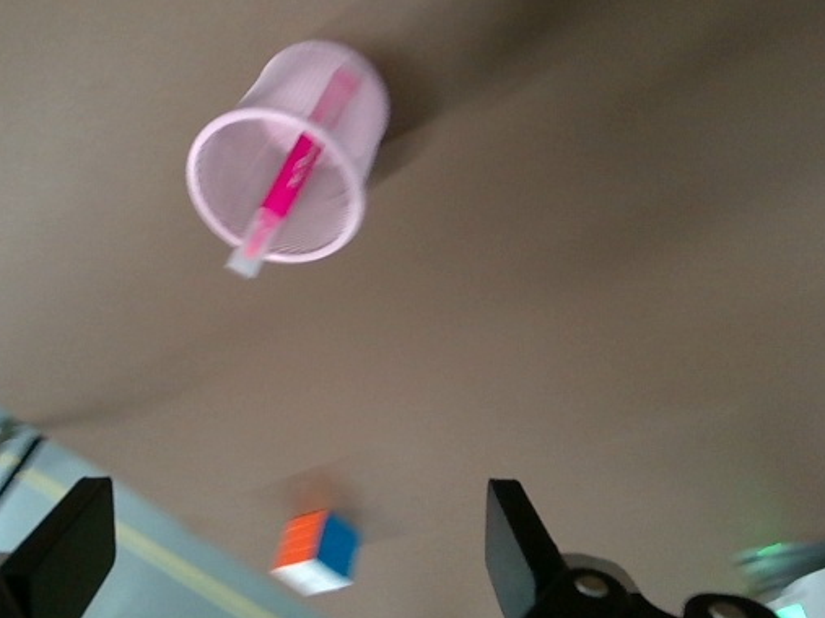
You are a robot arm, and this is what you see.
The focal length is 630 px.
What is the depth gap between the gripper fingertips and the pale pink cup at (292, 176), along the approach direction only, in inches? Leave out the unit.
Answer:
6.9
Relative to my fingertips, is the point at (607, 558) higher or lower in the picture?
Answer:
lower
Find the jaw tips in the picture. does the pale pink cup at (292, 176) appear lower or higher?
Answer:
higher
